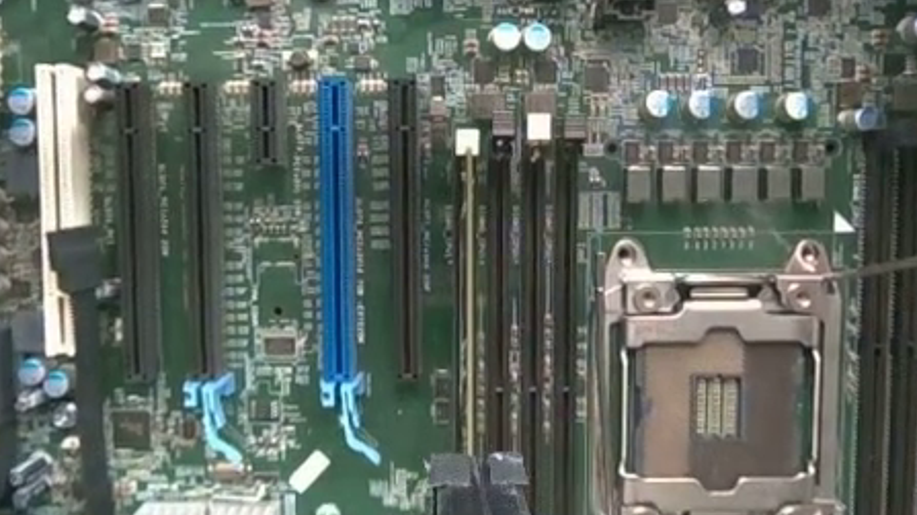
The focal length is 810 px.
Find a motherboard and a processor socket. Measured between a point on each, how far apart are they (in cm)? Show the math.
Motherboard: at (360, 150), depth: about 25.2 cm
Processor socket: at (716, 384), depth: about 25.2 cm
Offset in the image plane: about 13.3 cm
Depth offset = 25.2 - 25.2 = 0.0 cm
Straight-line distance = sqrt(offset in the image plane^2 + depth offset^2) = sqrt(13.3^2 + 0.0^2) = 13.3 cm
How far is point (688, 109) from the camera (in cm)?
24.3
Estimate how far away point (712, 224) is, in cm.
25.1
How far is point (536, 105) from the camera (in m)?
0.244
